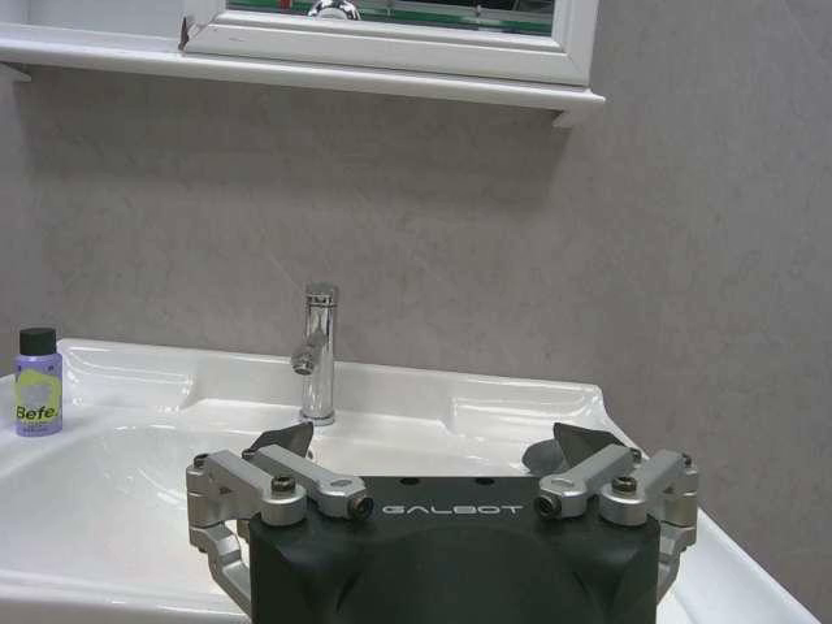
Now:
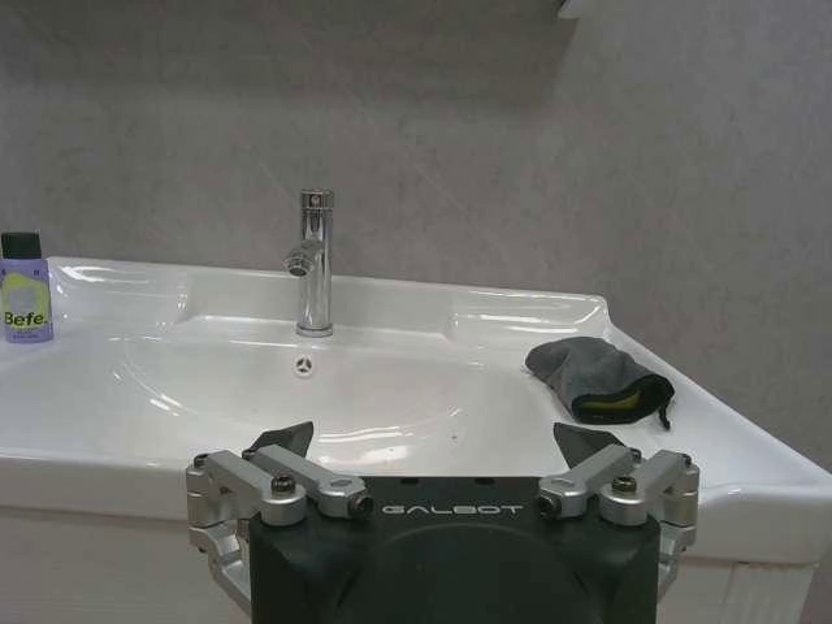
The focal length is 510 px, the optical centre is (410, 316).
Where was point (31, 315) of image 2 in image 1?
[43, 409]
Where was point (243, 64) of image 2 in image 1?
[256, 163]
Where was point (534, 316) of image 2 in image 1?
[532, 408]
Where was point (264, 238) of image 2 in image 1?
[270, 324]
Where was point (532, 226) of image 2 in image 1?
[529, 317]
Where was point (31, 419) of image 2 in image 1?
[38, 522]
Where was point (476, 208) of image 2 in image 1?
[475, 299]
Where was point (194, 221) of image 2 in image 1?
[203, 307]
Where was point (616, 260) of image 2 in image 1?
[611, 350]
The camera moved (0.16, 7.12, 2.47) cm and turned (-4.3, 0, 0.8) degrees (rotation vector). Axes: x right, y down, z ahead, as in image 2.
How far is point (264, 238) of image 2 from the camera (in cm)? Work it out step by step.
In image 1: (270, 324)
Lens distortion: small
With the camera's turn undone = (270, 324) rotated by (4.3, 0, -0.8) degrees = (270, 288)
Shift in y = 288 − 238 = 50 px
Pixels from centre = 288 − 316 = -28 px
Depth = (focal length × move down − pixels from centre × move ahead) / shift = (510 × 7.12 − (-28) × 2.47) / 50 = (3631.2 − (-69.16)) / 50 = 3700.36 / 50 = 74.0 cm
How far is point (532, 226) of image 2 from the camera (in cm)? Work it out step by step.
In image 1: (529, 317)
Lens distortion: small
With the camera's turn undone = (529, 317) rotated by (4.3, 0, -0.8) degrees = (529, 277)
Shift in y = 277 − 226 = 51 px
Pixels from centre = 277 − 316 = -39 px
Depth = (focal length × move down − pixels from centre × move ahead) / shift = (510 × 7.12 − (-39) × 2.47) / 51 = (3631.2 − (-96.33)) / 51 = 3727.53 / 51 = 73.1 cm
